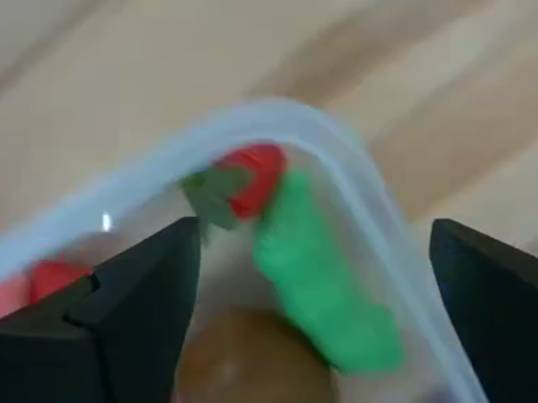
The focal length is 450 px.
1. In the image, to move the brown kiwi ball @ (253, 362) to the red strawberry @ (262, 182), is the direction down or up?
up
2. Left or right: which lateral move takes the gripper away from the red strawberry @ (262, 182)?
right
3. So in this frame, is the brown kiwi ball @ (253, 362) off to the right or the left of the gripper?
left
